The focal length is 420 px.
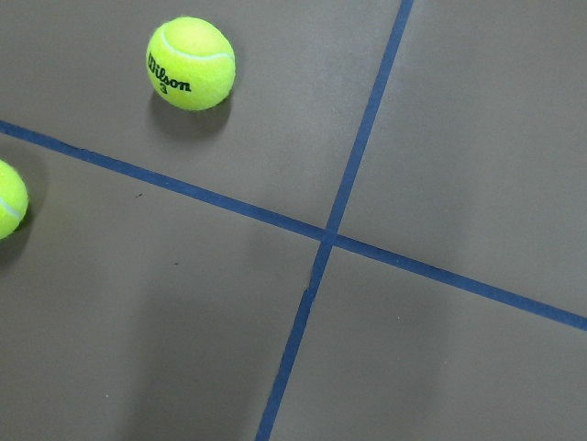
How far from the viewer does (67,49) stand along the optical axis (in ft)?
1.218

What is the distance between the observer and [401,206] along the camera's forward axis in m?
0.352

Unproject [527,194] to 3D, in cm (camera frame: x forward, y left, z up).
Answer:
(35.4, -19.5, 2.1)

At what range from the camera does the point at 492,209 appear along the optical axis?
0.352 m

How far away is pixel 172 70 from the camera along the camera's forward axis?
0.305 m

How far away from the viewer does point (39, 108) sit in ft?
1.189

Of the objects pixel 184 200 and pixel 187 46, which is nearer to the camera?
pixel 187 46

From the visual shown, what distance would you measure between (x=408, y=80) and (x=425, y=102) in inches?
0.95

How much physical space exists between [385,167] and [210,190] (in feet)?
0.485

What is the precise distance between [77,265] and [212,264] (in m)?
0.109

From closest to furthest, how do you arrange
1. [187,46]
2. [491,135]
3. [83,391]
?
[187,46], [83,391], [491,135]

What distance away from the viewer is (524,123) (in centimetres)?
36.4

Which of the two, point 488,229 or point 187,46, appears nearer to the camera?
point 187,46

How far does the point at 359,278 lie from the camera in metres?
0.343

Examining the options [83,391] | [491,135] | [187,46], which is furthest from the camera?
[491,135]

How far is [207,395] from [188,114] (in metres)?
0.229

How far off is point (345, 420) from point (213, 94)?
26.8cm

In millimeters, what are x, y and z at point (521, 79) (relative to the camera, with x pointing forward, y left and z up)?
(370, -198, 122)

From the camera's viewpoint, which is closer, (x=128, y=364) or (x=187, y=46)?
(x=187, y=46)

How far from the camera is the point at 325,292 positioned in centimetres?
34.1

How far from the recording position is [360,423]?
32.6 cm

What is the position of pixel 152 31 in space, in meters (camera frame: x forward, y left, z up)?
(0.373, 0.125, 0.165)

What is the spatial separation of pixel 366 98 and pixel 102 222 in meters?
0.244
